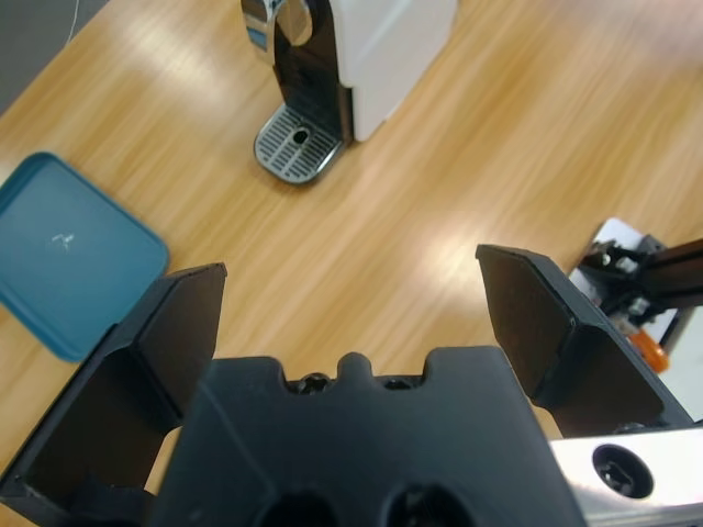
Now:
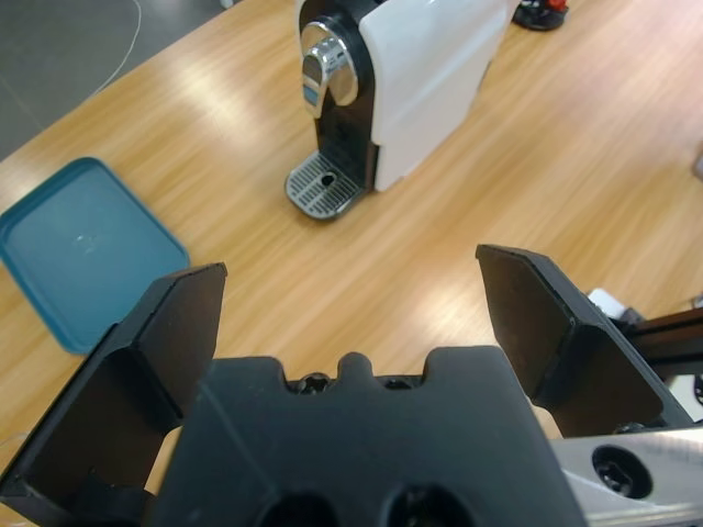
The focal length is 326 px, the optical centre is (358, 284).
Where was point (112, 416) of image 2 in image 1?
on the gripper
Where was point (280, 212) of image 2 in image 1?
[255, 181]
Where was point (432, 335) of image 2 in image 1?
[435, 293]
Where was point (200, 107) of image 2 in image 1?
[147, 71]
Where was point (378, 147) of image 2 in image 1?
[350, 90]
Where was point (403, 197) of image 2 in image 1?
[388, 143]
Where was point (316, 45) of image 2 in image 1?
out of view
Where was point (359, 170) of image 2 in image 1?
[334, 120]
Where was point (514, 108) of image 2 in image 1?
[504, 17]
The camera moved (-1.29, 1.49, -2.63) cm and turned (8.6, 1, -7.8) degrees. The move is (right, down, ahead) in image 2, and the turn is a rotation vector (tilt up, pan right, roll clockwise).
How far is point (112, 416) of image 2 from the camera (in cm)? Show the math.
Match in image 1: it moves with the camera, so can't triangulate
Depth by eye ≈ 7.2 cm
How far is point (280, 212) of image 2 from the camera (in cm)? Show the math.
Match in image 1: (255, 181)
Lens distortion: small
With the camera's turn undone = (255, 181) rotated by (-8.6, -1, 7.8) degrees = (264, 219)
Shift in x = 264 - 280 = -16 px
Pixels from centre = 264 - 358 = -94 px
Depth = (focal length * move right - pixels from centre * move ahead) / shift = (326 * (-1.29) - (-94) * (-2.63)) / (-16) = (-420.54 - 247.22) / (-16) = -667.76 / (-16) = 41.7 cm
